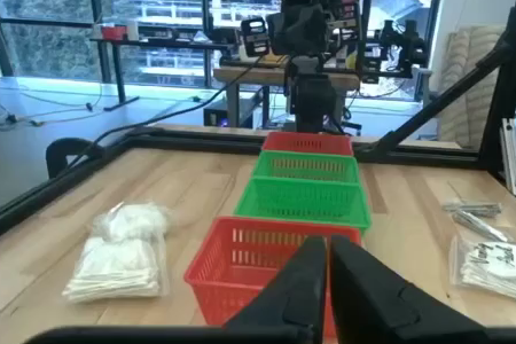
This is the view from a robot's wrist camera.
<question>Looking at the gripper, is the green basket at (280, 198) off to its left or its right? Answer in JSON.</question>
<answer>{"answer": "left"}</answer>
